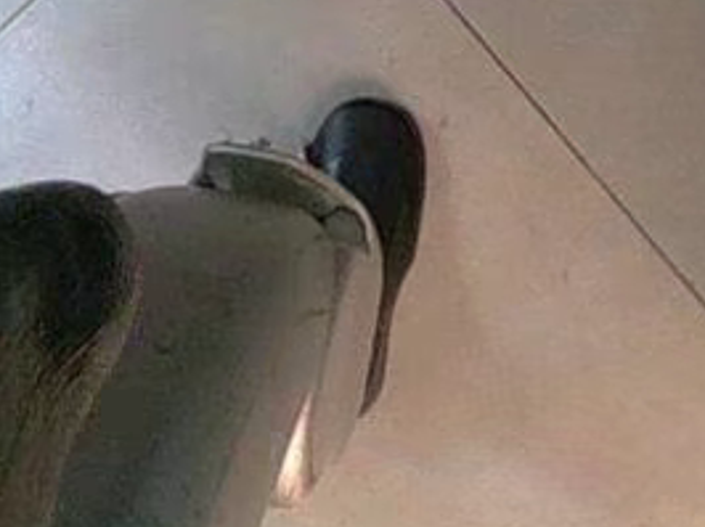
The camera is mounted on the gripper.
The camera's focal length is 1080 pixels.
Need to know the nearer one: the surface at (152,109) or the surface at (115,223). the surface at (115,223)
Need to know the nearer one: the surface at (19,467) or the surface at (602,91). the surface at (19,467)
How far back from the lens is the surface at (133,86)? 62.5 cm
